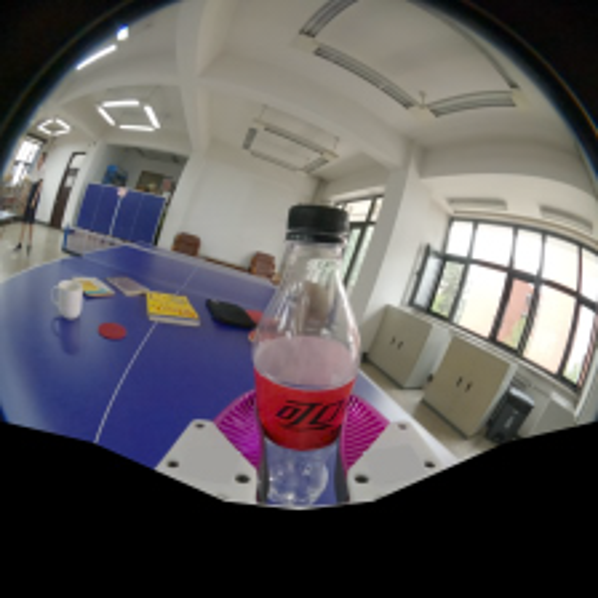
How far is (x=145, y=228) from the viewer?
4982mm

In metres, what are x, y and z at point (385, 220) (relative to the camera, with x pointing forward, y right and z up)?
(3.228, 1.306, 1.180)

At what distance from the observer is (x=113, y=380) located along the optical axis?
321 mm

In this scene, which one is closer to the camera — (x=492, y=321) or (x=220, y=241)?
(x=492, y=321)

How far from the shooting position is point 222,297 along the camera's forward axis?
1.215 m

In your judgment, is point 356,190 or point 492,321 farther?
point 356,190

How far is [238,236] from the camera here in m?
6.194

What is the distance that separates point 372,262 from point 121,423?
3.483m

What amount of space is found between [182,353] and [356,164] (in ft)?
17.813

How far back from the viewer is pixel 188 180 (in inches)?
194.26

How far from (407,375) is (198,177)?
652.9cm

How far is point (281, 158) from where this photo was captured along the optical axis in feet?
17.877

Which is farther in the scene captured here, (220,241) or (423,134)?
(220,241)

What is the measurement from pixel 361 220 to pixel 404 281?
2.188 metres

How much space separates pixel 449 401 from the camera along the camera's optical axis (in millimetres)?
2053

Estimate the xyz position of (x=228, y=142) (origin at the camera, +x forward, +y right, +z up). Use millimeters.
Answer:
(5074, -1927, 4215)

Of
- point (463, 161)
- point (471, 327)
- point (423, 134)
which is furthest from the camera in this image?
point (471, 327)

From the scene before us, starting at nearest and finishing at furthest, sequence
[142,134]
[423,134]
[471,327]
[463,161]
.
[463,161], [423,134], [471,327], [142,134]

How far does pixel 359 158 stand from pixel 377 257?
263.9 centimetres

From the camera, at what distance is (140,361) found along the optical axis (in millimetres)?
426

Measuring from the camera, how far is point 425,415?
212.1 cm

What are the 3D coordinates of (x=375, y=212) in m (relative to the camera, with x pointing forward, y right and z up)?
(4.481, 1.584, 1.801)

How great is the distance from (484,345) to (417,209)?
7.720 ft
